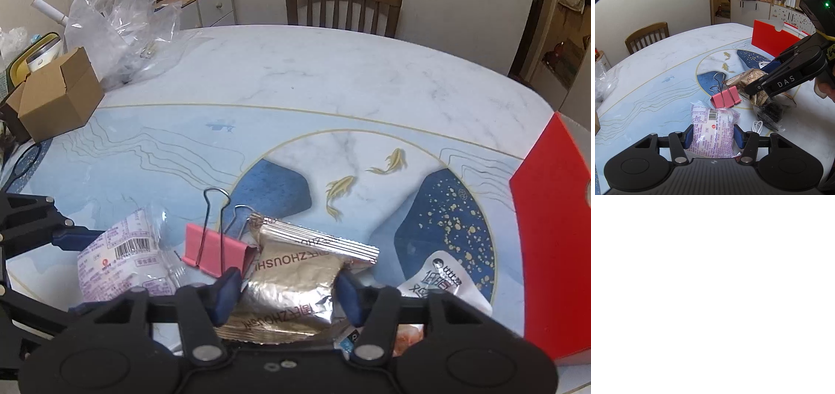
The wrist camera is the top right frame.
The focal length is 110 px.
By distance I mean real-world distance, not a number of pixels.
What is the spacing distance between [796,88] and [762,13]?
2168 millimetres

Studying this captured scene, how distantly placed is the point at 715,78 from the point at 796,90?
216 mm

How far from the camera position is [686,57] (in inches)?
13.12

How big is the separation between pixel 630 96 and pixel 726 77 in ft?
0.84

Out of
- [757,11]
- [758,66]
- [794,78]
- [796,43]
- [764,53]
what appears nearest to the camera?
[794,78]

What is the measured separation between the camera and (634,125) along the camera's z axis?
18.7 centimetres

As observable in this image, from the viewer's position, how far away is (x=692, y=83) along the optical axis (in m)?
0.25

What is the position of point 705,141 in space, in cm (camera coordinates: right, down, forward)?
(-1.0, 4.8, 12.5)

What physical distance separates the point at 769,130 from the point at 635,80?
0.37 meters

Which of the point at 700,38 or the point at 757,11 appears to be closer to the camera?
the point at 700,38

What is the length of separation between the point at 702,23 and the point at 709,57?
3.815 feet

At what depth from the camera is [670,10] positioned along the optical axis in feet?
2.63

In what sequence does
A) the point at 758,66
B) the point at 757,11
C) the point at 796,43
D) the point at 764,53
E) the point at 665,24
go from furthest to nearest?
the point at 757,11
the point at 665,24
the point at 764,53
the point at 758,66
the point at 796,43

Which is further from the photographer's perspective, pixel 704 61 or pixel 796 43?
pixel 704 61

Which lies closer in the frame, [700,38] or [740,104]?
[740,104]

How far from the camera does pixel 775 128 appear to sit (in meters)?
0.17

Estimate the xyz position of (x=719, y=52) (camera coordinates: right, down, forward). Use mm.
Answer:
(18, -153, 343)

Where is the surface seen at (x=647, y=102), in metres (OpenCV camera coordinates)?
(-0.151, 0.006, 0.224)

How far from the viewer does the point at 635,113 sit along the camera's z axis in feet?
0.68

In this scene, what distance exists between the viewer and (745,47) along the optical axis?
1.229 feet

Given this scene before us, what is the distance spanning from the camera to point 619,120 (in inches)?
7.61

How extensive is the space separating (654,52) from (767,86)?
0.43 m

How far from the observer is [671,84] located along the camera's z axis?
0.26 metres
